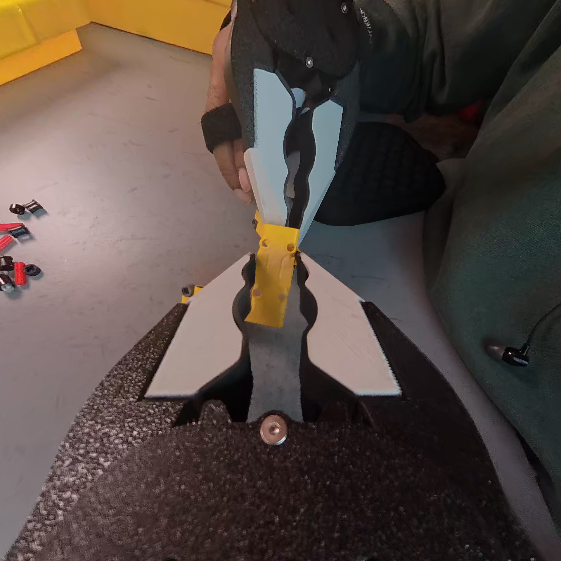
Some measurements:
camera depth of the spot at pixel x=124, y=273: 0.169 m
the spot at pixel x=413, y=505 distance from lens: 0.042 m
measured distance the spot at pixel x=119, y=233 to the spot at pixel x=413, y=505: 0.217 m
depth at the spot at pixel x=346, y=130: 0.164 m
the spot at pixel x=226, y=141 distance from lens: 0.161 m
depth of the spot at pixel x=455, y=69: 0.251 m
